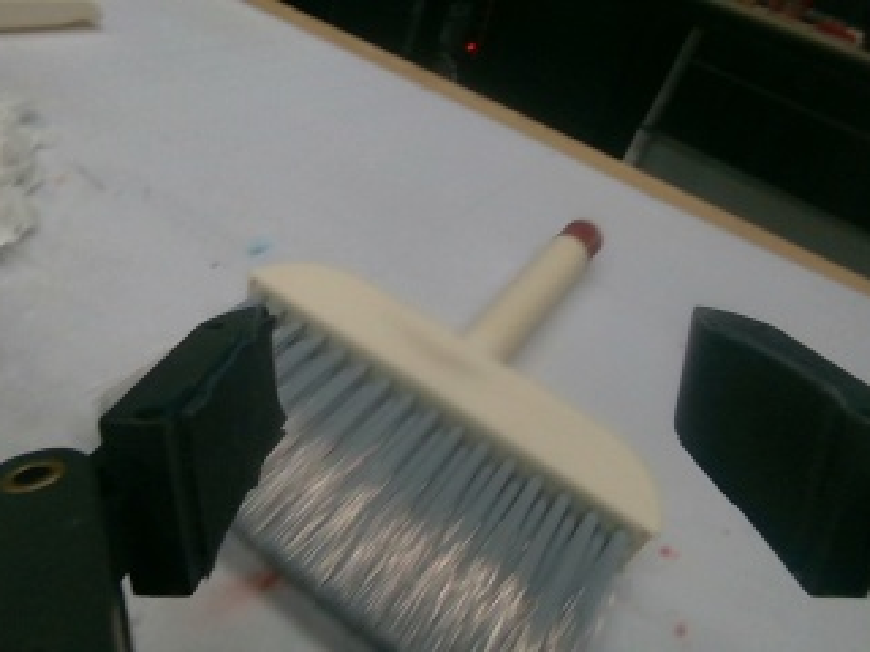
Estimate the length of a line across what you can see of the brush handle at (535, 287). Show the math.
Physical size ≈ 2.0 cm
Edge pixels: (520, 274), (553, 303)
Apparent size = sqrt((553 - 520)^2 + (303 - 274)^2) = 44 px
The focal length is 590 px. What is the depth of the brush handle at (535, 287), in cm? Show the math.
Distance = focal length * physical size / apparent size = 590 * 2.0 / 44 = 26.8 cm
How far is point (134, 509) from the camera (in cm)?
6.7
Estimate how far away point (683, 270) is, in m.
0.353
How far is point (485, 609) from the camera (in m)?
0.153
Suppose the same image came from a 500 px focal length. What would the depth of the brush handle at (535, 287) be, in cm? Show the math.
Distance = focal length * physical size / apparent size = 500 * 2.0 / 44 = 22.7 cm
